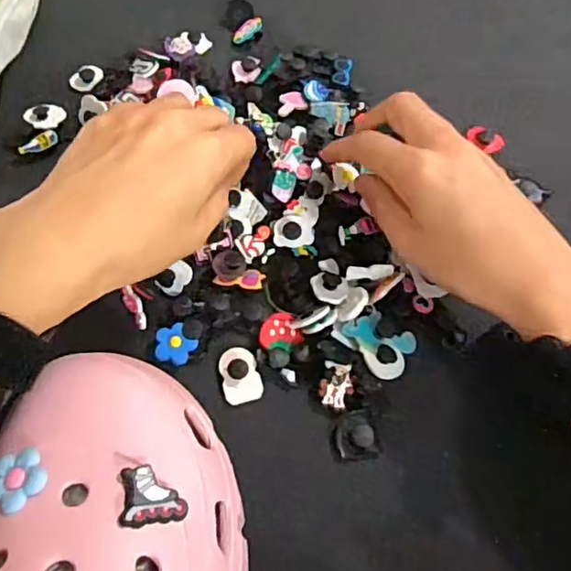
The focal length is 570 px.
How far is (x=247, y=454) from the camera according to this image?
0.322 m

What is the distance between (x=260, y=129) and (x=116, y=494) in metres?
0.246

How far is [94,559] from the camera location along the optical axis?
21.2cm

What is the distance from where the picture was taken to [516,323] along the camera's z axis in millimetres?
273

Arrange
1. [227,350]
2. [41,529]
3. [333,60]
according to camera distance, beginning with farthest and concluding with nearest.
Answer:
[333,60] → [227,350] → [41,529]

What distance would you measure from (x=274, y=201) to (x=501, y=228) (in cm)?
14.4

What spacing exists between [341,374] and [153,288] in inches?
4.88

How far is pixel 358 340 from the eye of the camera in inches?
13.15

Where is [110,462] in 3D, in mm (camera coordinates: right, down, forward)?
(-71, 71, 234)

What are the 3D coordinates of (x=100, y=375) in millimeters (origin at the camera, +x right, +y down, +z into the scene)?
(-82, 39, 252)

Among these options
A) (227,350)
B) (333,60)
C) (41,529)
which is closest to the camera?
(41,529)

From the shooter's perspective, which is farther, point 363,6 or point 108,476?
point 363,6

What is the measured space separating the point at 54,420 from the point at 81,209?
0.287 ft

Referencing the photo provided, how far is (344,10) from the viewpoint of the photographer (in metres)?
0.468

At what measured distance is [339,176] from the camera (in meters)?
0.368

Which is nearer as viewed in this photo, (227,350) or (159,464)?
(159,464)

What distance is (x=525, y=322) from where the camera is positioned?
10.69 inches

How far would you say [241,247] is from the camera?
0.354 metres

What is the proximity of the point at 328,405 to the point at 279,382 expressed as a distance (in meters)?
0.030

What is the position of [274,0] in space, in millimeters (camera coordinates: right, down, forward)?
(-9, -240, 463)

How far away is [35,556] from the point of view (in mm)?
209

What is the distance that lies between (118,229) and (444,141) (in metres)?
0.172

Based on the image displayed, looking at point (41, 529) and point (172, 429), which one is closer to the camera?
point (41, 529)
